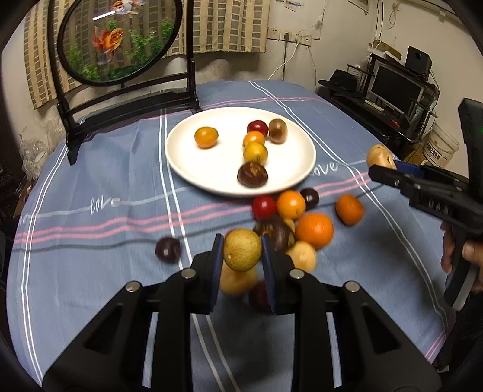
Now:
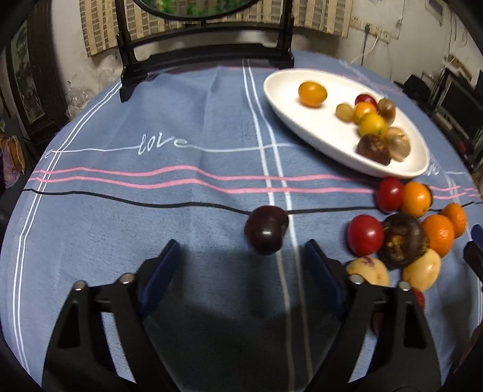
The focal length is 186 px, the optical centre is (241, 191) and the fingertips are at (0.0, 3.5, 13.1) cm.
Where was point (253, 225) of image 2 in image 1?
[159, 250]
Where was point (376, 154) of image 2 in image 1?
[251, 179]
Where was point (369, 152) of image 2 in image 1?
[243, 179]
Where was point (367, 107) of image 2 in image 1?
[254, 134]
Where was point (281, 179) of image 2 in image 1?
[178, 215]
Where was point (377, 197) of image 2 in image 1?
[253, 212]
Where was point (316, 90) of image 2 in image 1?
[208, 133]
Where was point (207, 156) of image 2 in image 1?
[133, 207]
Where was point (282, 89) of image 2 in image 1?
[182, 138]
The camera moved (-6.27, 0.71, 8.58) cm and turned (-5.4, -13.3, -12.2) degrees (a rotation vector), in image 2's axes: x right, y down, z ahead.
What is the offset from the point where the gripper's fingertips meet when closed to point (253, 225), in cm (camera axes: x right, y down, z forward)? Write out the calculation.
Match in image 1: (159, 250)
Lens distortion: too large to triangulate
Depth by eye ≈ 11.4 cm
Right of the camera = (x - centre x) * depth / focal length = (253 - 241) * 11.4 / 186 = 0.7 cm
Down from the camera = (y - centre y) * depth / focal length = (225 - 191) * 11.4 / 186 = 2.1 cm
Offset = (right, down, depth) - fingertips = (0.7, 2.1, 11.4) - (0.0, 3.5, 13.1) = (0.7, -1.4, -1.7) cm
If I closed now, would that point be between the fingertips? maybe
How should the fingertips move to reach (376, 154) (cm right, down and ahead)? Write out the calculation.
Match in image 1: (251, 179)
Lens distortion: too large to triangulate
Depth by eye ≈ 14.7 cm
Right of the camera ≈ 13.6 cm
Down from the camera ≈ -3.7 cm
Offset = (right, down, depth) - fingertips = (13.6, -3.7, 14.7) - (0.0, 3.5, 13.1) = (13.6, -7.2, 1.6) cm
If I closed now, would that point be between the fingertips? no
